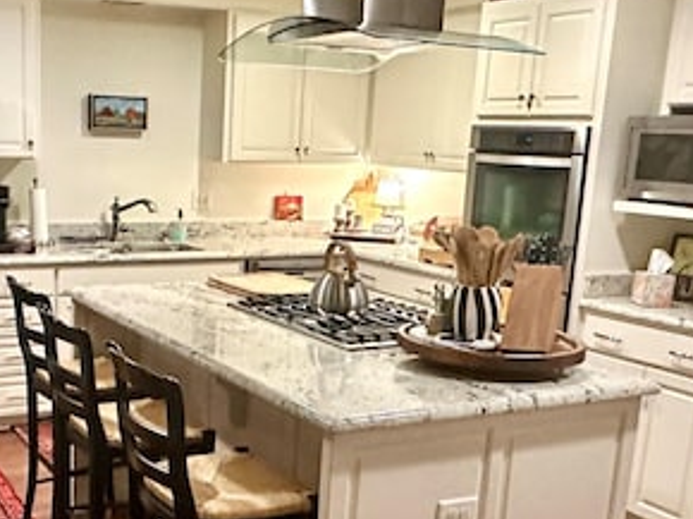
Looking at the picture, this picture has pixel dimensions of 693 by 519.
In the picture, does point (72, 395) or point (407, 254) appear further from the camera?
point (407, 254)

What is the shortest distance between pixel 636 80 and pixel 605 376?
2010 mm

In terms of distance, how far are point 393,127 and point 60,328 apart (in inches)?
133

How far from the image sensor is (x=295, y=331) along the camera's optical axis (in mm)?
2826

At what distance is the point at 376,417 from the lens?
2042 mm

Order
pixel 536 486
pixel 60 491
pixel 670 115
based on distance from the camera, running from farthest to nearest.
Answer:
pixel 670 115 > pixel 60 491 > pixel 536 486

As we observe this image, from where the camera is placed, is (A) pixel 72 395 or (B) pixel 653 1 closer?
(A) pixel 72 395

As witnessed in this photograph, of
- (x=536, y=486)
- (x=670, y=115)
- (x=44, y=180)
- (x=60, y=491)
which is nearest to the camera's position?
(x=536, y=486)

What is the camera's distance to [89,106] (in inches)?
205

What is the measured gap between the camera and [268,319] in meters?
2.98

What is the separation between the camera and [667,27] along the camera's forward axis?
4185 millimetres

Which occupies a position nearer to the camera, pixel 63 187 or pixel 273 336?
pixel 273 336

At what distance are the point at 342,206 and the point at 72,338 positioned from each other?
3569mm

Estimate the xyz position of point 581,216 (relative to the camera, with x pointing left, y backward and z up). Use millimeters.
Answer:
(-972, -4206, 168)

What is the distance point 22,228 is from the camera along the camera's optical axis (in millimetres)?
4871

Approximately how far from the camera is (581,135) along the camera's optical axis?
13.7 feet

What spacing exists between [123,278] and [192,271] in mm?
401

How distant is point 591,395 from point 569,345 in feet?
0.75

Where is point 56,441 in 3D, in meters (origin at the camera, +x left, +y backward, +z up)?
(0.95, -2.93, -0.60)

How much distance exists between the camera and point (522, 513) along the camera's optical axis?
2.38 meters

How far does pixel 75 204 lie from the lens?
5.25 metres

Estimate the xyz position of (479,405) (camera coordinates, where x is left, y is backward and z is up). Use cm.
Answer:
(-30, -220, -34)

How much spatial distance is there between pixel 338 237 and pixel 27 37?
2.09 m
